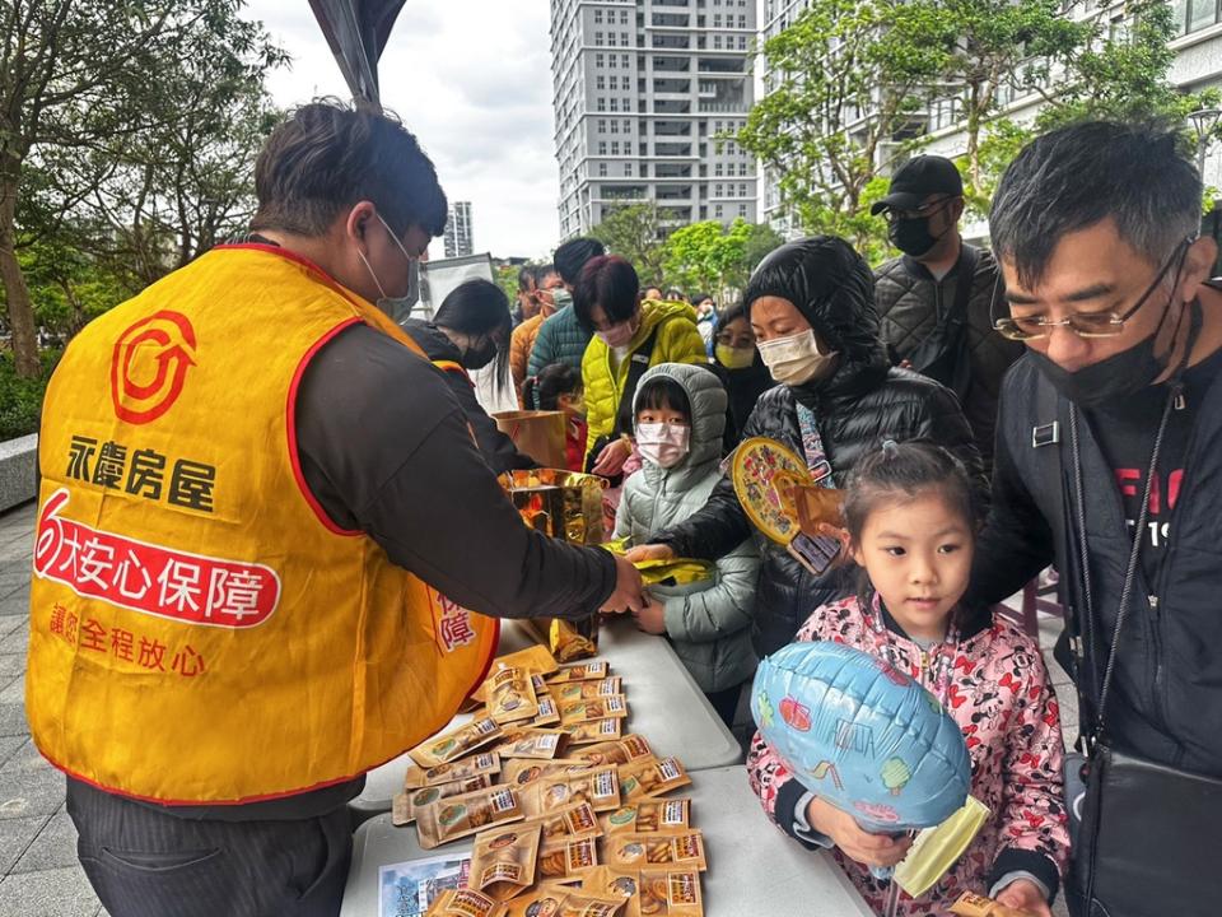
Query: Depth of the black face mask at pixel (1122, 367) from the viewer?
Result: Roughly 86.6 centimeters.
